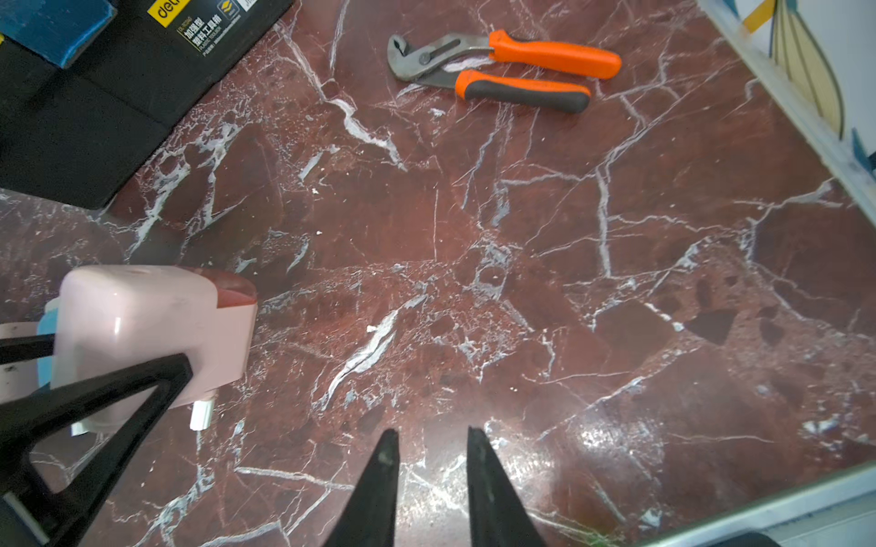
**My fingers vs the pink pencil sharpener at column 142, row 322: how far apart, left to right? Round it. Spell it out.**
left fourteen centimetres

**if the hand moves 3 centimetres straight ahead, does it still fall short of the pink pencil sharpener at column 142, row 322**
yes

